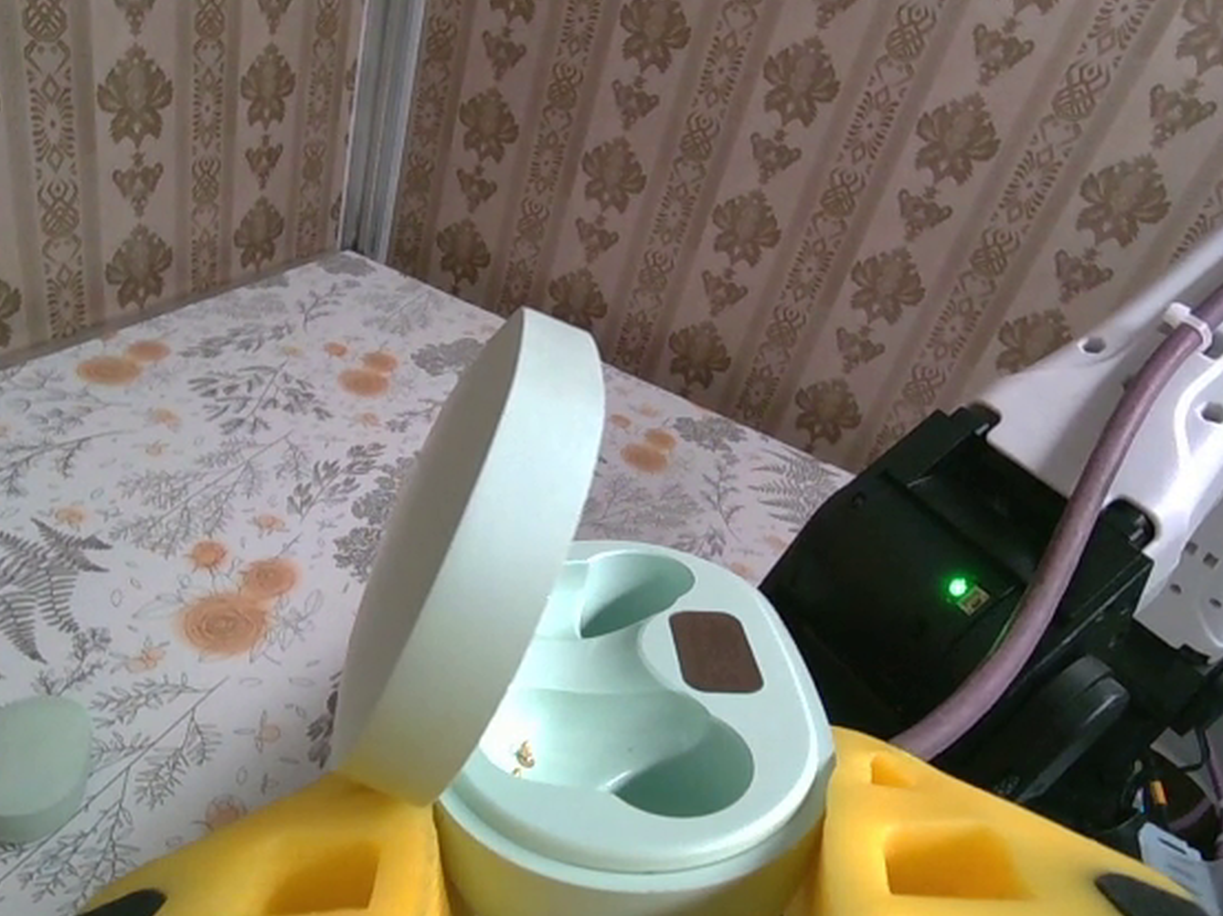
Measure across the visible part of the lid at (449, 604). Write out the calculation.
Real size: about 4.3 cm
Edge pixels: (374, 786), (566, 325)
Apparent size = sqrt((566 - 374)^2 + (786 - 325)^2) = 499 px
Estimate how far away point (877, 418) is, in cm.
84.2
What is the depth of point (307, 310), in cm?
77.4
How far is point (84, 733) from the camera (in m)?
0.364
